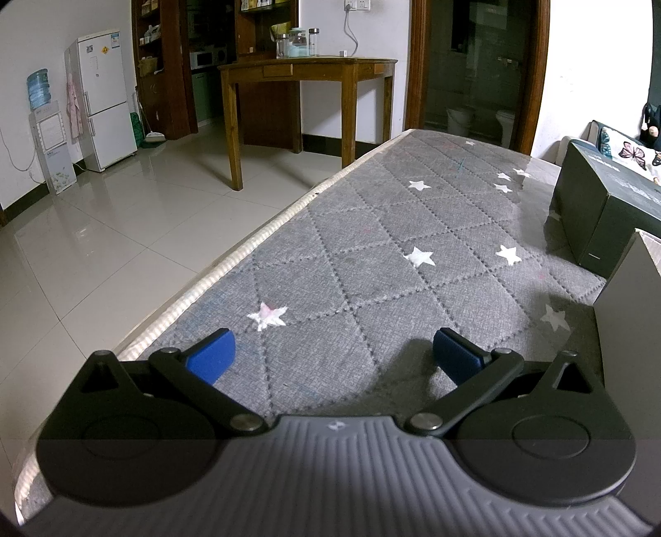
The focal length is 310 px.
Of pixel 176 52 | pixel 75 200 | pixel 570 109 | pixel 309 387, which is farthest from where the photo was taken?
pixel 176 52

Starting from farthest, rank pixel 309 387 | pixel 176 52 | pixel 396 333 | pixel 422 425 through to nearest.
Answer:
1. pixel 176 52
2. pixel 396 333
3. pixel 309 387
4. pixel 422 425

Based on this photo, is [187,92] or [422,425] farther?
[187,92]

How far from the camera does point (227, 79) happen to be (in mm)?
1348

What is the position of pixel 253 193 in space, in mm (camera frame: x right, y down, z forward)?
(-465, -389, 1721)

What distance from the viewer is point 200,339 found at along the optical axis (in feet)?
0.488

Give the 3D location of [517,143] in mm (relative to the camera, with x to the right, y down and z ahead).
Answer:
(1202, -766, 1652)

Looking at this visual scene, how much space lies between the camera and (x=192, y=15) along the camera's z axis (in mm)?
2513

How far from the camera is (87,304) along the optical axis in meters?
0.962

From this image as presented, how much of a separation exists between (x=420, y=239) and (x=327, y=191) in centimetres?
10.7

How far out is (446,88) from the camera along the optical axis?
2.829 metres

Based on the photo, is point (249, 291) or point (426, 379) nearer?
point (426, 379)

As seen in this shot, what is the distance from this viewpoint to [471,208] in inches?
10.51

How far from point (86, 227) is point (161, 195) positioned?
555 mm

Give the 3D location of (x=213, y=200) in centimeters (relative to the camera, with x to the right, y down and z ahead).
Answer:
(-68.4, -34.2, 164.3)

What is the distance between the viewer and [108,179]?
2057mm

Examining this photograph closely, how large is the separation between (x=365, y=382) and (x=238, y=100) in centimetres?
285.7

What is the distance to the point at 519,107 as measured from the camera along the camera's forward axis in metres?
1.551

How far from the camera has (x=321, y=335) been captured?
0.508 feet

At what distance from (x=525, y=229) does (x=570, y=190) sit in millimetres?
85

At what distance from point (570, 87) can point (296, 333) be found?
81.98 inches

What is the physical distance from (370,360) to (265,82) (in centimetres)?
250.1

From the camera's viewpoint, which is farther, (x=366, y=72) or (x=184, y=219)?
(x=184, y=219)
